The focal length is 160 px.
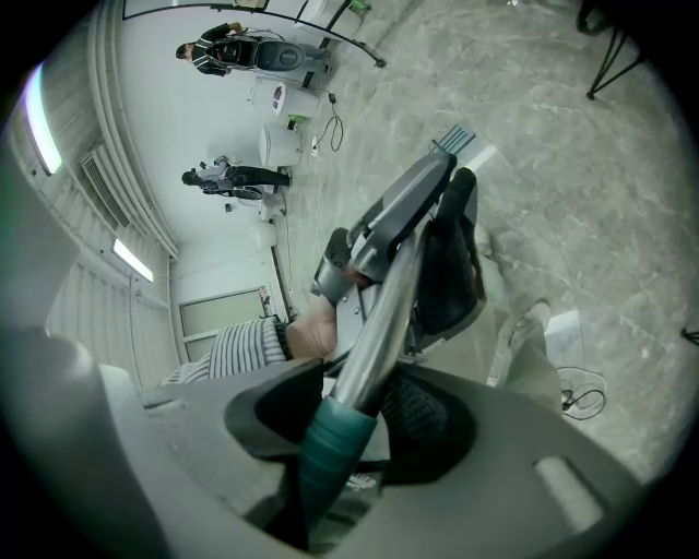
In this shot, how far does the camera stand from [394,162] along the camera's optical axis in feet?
2.674

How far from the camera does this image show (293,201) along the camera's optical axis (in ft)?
7.634

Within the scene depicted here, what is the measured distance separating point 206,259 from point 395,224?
4.602 metres

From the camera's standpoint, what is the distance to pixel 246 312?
136.18 inches

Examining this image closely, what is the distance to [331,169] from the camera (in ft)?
4.449

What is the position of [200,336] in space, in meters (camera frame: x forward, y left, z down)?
(2.730, 3.240, 1.253)

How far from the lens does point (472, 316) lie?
9.7cm

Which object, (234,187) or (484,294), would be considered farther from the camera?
(234,187)

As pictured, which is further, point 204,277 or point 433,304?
point 204,277

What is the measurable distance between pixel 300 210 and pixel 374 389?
2.406 m

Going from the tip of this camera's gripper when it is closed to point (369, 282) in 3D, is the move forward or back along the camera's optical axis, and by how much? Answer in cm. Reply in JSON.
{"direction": "forward", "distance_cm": 3.7}

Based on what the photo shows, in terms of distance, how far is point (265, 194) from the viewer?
258.8 centimetres

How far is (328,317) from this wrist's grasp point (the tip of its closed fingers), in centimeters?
5.1

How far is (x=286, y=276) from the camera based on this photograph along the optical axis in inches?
134.77

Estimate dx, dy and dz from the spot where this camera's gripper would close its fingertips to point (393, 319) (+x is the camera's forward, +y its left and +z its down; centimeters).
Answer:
(-2.0, -3.0, -3.1)

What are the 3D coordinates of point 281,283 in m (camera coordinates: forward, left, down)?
(3.757, 1.647, 0.105)

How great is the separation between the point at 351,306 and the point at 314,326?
5.0cm

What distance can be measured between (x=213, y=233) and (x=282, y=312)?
253.9 cm

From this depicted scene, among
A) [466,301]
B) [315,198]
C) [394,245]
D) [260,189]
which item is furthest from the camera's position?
[260,189]

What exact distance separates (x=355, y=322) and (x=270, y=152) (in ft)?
7.907

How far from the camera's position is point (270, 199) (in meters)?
2.612

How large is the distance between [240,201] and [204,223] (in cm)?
131.4

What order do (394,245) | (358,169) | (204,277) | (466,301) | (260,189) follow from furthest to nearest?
(204,277) > (260,189) > (358,169) > (394,245) > (466,301)

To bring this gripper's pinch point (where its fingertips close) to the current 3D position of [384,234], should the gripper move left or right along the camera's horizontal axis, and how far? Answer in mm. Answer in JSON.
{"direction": "right", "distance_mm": 34}

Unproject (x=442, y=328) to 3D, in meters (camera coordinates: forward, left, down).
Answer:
(0.105, -0.065, 0.035)

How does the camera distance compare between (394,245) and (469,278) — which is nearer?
(469,278)

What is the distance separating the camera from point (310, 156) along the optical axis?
1.638m
